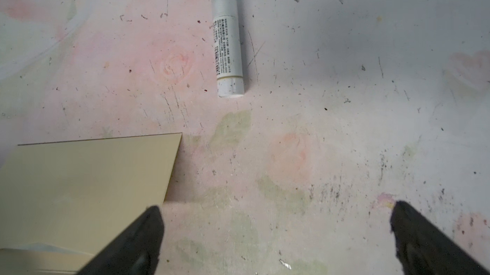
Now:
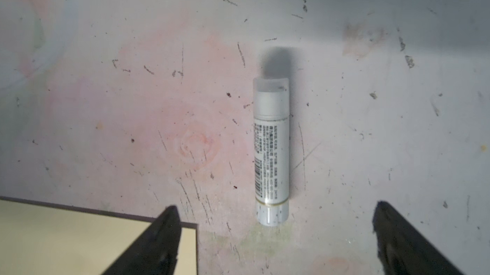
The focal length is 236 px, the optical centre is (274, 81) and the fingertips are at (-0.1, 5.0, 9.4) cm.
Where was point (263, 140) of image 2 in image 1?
[217, 30]
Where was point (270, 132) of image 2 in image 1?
[222, 23]
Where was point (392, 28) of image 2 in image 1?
out of view
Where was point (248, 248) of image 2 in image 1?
[218, 142]
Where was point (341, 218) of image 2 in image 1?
[287, 97]
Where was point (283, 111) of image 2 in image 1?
[232, 11]
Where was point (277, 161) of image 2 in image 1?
[229, 44]
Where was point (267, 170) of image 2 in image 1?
[221, 51]
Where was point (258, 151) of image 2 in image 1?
[215, 40]
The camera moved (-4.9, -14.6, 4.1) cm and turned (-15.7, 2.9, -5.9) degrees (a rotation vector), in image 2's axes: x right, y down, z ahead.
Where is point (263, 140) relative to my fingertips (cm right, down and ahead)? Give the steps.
Match in image 1: (217, 30)
Lens distortion: small
With the camera's turn undone = (217, 30) rotated by (15.7, -2.9, 5.9) degrees = (207, -52)
Parallax in y = -52 − 140 = -192 px
Pixels from centre = -52 − 81 = -133 px
Depth = (focal length × move down − pixels from centre × move ahead) / parallax = (236 × (-14.6) − (-133) × 4.1) / (-192) = (-3445.6 − (-545.3)) / (-192) = -2900.3 / (-192) = 15.1 cm
Right of the camera ≈ -0.7 cm
Down from the camera ≈ 3.5 cm
Offset = (right, down, depth) − fingertips = (-0.7, 3.5, 15.1) − (-0.1, 5.0, 9.4) = (-0.6, -1.5, 5.7) cm
Is that point where the fingertips would close? no
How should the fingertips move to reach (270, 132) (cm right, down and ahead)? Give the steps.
Match in image 1: (222, 23)
Lens distortion: small
With the camera's turn undone = (222, 23) rotated by (15.7, -2.9, 5.9) degrees = (213, -61)
Parallax in y = -61 − 132 = -193 px
Pixels from centre = -61 − 81 = -142 px
Depth = (focal length × move down − pixels from centre × move ahead) / parallax = (236 × (-14.6) − (-142) × 4.1) / (-193) = (-3445.6 − (-582.2)) / (-193) = -2863.4 / (-193) = 14.8 cm
Right of the camera ≈ -0.3 cm
Down from the camera ≈ 3.0 cm
Offset = (right, down, depth) − fingertips = (-0.3, 3.0, 14.8) − (-0.1, 5.0, 9.4) = (-0.2, -2.0, 5.4) cm
Is that point where the fingertips would close? no
